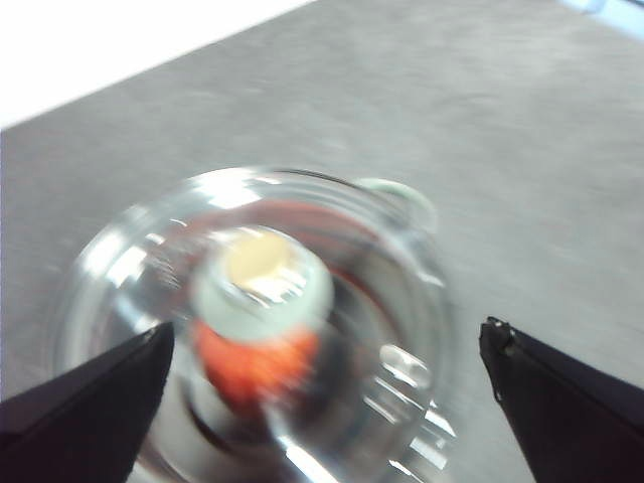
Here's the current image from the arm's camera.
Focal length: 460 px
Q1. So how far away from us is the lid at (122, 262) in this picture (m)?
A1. Looks like 0.303 meters.

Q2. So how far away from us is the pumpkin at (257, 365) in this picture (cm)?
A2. Roughly 29.2 centimeters.

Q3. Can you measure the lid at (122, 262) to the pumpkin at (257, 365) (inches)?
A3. About 4.4 inches, straight-line.

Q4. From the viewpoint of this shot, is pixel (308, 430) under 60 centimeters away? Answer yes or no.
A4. Yes

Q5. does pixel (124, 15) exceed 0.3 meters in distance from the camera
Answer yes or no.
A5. Yes

